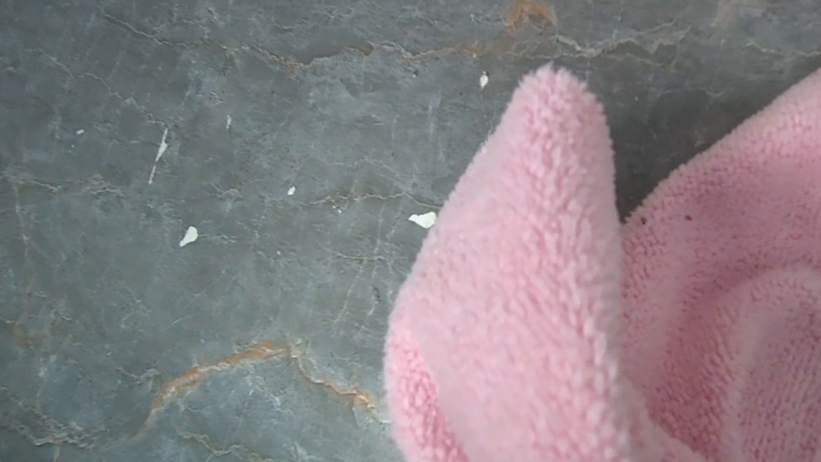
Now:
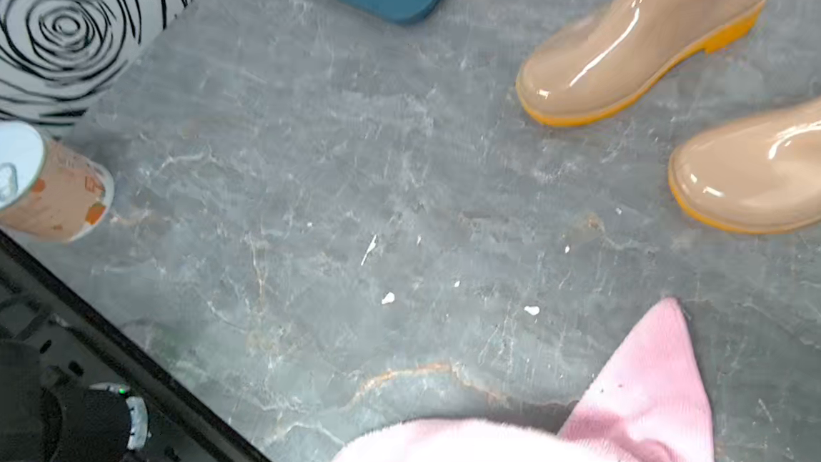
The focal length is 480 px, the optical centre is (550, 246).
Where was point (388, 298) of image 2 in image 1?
[188, 236]
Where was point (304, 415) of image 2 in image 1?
[85, 451]
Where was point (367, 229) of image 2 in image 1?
[155, 121]
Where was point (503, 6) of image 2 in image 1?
out of view
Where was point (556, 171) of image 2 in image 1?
out of view
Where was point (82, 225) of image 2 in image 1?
out of view
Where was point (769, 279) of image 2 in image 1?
out of view
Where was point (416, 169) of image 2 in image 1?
out of view
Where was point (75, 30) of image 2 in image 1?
out of view
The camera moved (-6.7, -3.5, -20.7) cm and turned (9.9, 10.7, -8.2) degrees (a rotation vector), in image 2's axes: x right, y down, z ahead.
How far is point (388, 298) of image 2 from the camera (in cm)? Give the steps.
Same point in image 1: (188, 236)
Lens distortion: small
With the camera's turn undone = (188, 236) rotated by (-9.9, -10.7, 8.2) degrees = (21, 256)
Disparity in x = 21 - 388 = -367 px
Pixels from centre = 21 - 550 = -529 px
Depth = (focal length × move right - pixels from centre × move ahead) / disparity = (480 × (-6.7) - (-529) × (-20.7)) / (-367) = (-3216 - 10950.3) / (-367) = -14166.3 / (-367) = 38.6 cm
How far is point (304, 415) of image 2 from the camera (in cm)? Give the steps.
Same point in image 1: (85, 451)
Lens distortion: small, but non-square pixels can throw off triangulation
Depth by eye ≈ 36.2 cm
